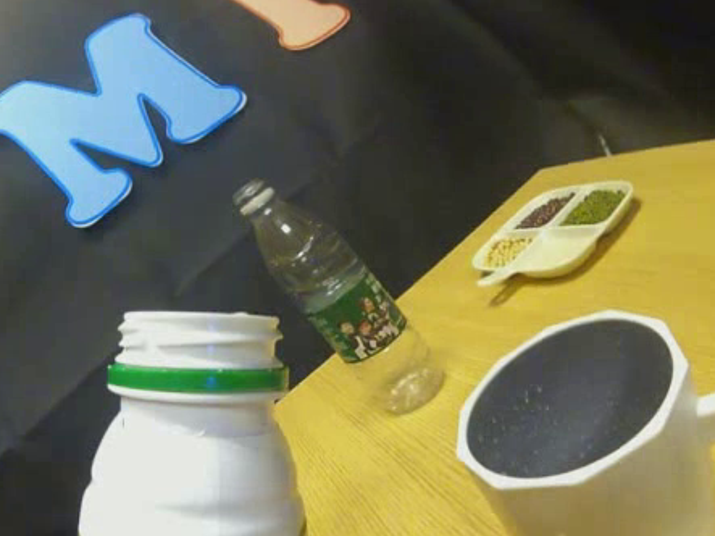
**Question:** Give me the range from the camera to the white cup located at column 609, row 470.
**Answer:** 13 cm.

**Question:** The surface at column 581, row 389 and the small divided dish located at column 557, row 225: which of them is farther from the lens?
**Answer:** The small divided dish located at column 557, row 225.

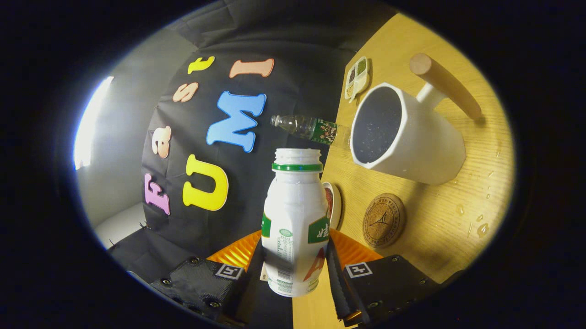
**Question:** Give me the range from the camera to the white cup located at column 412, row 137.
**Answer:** 8 cm.

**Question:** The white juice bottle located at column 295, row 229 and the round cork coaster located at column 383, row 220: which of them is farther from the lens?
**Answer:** The round cork coaster.

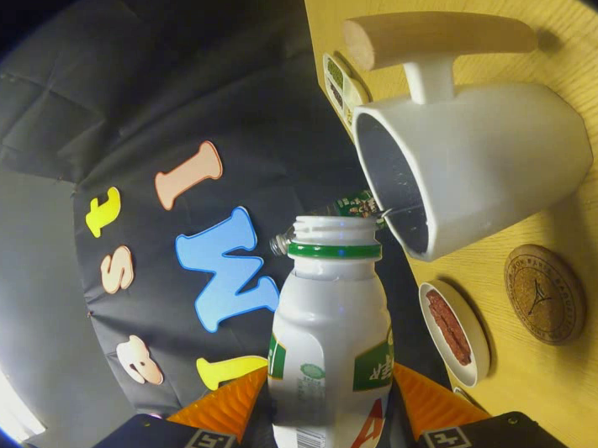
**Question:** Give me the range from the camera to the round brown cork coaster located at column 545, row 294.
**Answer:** 15 cm.

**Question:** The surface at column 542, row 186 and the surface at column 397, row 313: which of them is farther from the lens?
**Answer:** The surface at column 397, row 313.

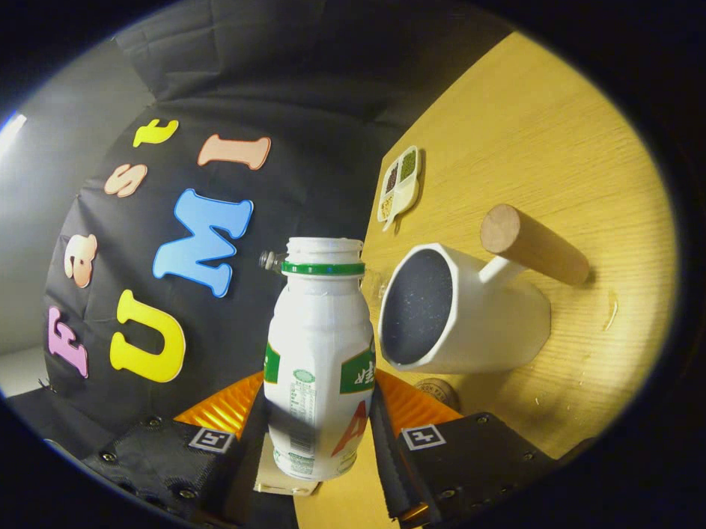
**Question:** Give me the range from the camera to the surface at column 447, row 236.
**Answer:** 29 cm.

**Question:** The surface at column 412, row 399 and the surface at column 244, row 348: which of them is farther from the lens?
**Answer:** The surface at column 244, row 348.

